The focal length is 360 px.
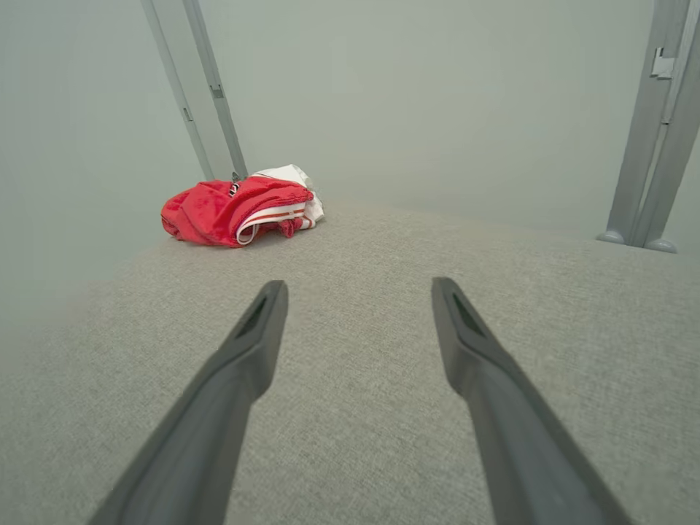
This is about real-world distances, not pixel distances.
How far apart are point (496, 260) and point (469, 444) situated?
178 mm

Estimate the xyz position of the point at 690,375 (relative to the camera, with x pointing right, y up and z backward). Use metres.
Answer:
(0.186, -0.062, -0.192)

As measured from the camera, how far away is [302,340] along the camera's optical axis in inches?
10.31

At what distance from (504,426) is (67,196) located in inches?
39.88

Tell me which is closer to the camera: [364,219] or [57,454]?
[57,454]

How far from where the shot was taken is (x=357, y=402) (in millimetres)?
210

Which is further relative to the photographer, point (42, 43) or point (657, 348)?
point (42, 43)

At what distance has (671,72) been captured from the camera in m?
0.442

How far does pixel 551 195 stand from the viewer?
0.605 meters

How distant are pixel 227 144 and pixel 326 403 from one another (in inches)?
40.51

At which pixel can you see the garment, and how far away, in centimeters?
(237, 208), 42.2 centimeters

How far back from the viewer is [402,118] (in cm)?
71.0

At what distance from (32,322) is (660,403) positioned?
1.708 feet

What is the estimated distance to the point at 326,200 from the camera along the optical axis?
1.690 feet

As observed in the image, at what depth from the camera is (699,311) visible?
23.1 cm

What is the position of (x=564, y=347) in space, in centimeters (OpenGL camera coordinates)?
(13.2, -5.2, -22.1)

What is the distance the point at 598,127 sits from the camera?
519 millimetres

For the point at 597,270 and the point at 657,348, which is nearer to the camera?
the point at 657,348
